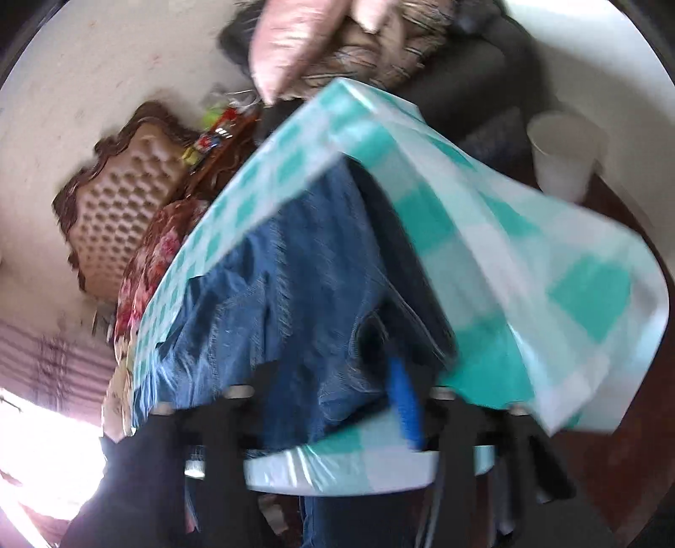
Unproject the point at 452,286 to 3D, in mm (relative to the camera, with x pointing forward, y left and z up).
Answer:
(151, -71, -4)

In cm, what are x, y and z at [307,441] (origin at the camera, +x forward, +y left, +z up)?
(17.4, 2.5, -12.7)

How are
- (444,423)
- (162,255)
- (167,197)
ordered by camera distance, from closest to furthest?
(444,423) < (162,255) < (167,197)

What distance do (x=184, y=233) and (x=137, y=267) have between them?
0.563m

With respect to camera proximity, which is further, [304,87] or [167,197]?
[167,197]

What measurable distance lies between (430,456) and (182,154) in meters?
1.725

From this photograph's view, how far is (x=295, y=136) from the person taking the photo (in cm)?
41.1

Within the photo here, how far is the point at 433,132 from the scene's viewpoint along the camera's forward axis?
264 millimetres

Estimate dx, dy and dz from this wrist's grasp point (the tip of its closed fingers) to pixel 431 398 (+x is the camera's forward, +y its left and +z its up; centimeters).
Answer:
(-5.3, -3.0, -0.3)

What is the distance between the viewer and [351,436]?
163 mm

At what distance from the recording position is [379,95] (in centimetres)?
31.1

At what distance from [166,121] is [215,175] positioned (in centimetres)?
58.2

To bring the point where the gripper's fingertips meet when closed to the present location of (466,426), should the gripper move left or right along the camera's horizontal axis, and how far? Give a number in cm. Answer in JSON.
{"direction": "right", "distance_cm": 3.6}

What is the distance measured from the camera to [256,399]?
8.0cm

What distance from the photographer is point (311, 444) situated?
176 millimetres

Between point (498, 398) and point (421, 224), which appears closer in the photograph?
point (498, 398)

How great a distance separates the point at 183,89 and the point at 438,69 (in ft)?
4.478

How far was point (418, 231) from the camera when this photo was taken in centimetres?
18.0

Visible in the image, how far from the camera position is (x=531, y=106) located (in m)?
0.501

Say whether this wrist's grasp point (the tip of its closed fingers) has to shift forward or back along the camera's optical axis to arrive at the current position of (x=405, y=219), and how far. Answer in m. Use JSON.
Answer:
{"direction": "forward", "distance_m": 0.061}

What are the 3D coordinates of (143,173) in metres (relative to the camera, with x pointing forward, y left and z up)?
(1.218, 1.258, 0.683)

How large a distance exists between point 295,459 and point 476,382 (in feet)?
0.514

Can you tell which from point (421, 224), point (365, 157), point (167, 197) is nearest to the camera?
point (421, 224)

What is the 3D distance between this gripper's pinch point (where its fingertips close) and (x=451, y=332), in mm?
64

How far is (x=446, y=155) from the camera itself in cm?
21.4

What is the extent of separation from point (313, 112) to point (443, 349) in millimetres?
455

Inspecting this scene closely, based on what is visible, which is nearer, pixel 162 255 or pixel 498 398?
pixel 498 398
